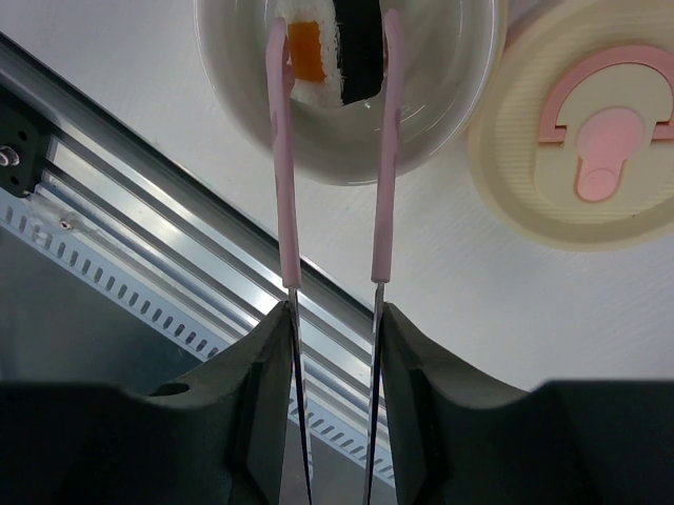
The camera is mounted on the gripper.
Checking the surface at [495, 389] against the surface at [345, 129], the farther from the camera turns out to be the surface at [345, 129].
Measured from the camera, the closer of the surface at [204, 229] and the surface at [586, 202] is the surface at [586, 202].
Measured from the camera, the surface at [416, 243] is 243 mm away.
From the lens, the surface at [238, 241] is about 274 mm away.
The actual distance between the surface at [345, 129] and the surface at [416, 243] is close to 81 mm.
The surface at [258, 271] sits 284 mm from the camera.
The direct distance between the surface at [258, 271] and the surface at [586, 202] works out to 198 mm.
